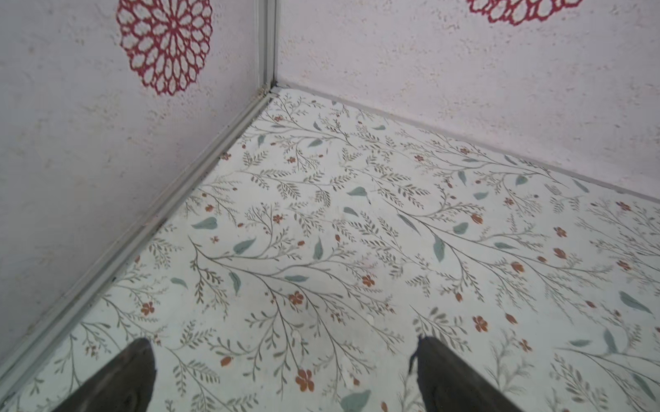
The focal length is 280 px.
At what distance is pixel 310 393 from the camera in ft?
0.89

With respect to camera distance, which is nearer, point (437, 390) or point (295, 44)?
point (437, 390)

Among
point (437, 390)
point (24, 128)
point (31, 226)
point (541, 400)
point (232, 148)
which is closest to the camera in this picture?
point (437, 390)

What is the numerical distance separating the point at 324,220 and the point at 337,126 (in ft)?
0.68

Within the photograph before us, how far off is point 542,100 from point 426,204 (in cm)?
28.0

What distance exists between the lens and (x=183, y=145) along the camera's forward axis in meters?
0.43

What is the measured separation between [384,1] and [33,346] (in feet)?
2.13

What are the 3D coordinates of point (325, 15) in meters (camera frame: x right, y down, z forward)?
(-0.012, -0.334, 0.511)

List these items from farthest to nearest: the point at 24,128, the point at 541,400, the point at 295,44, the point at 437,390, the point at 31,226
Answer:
the point at 295,44 → the point at 541,400 → the point at 31,226 → the point at 24,128 → the point at 437,390

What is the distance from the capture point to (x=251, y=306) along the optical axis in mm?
307

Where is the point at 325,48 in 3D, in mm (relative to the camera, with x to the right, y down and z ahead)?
(-13, -296, 552)

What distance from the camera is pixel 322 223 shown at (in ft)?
1.28

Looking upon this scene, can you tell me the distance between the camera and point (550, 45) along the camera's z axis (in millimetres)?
467

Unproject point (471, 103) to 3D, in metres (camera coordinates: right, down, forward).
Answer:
(0.257, -0.180, 0.554)

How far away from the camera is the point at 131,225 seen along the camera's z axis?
14.83 inches

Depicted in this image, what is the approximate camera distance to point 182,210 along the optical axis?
36.0cm

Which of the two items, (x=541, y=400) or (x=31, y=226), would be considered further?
(x=541, y=400)

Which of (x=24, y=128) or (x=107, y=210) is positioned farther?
(x=107, y=210)

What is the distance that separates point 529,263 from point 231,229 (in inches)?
15.62

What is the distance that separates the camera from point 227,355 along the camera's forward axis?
0.27 metres

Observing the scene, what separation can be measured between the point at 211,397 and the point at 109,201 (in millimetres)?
259

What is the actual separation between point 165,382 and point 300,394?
0.421 feet

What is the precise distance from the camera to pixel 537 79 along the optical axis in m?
0.50
